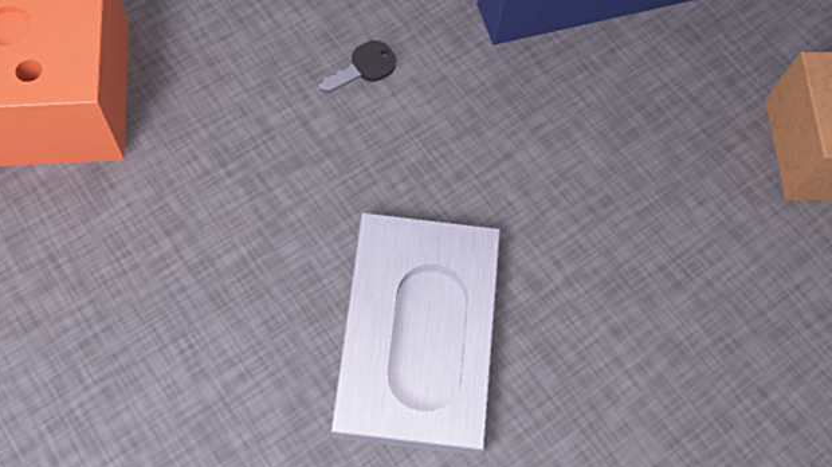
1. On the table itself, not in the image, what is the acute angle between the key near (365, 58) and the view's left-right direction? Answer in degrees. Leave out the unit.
33
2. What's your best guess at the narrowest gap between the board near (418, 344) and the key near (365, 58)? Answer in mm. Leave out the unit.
65
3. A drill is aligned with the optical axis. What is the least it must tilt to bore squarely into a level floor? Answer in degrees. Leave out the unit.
24
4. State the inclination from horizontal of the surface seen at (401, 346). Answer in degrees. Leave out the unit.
0
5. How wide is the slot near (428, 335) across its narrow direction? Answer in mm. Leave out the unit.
29
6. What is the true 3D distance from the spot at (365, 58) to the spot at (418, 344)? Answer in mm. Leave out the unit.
136
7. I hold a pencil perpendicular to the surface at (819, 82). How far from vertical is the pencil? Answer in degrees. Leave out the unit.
0
